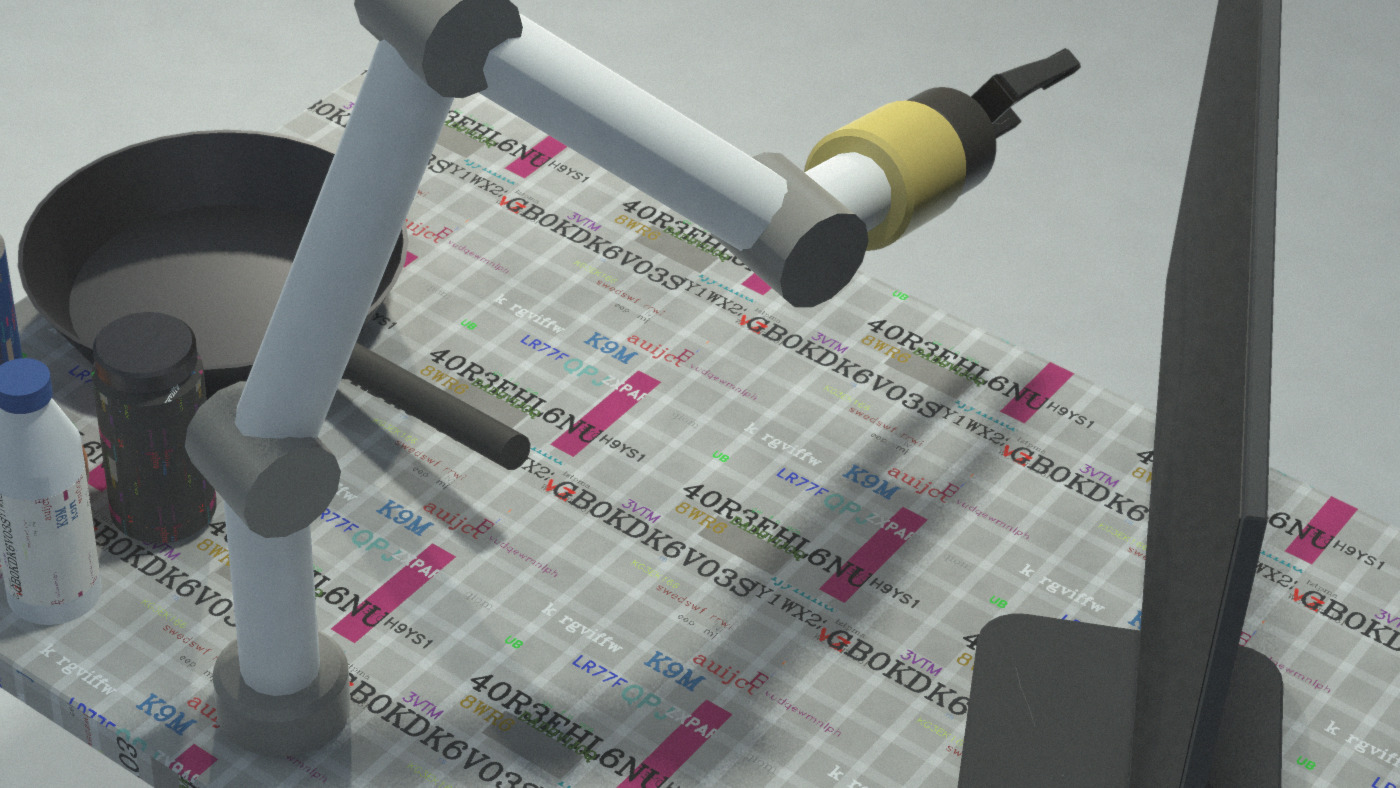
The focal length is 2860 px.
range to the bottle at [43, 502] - 1.53 m
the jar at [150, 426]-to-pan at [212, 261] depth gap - 0.25 m
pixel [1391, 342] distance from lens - 2.85 m
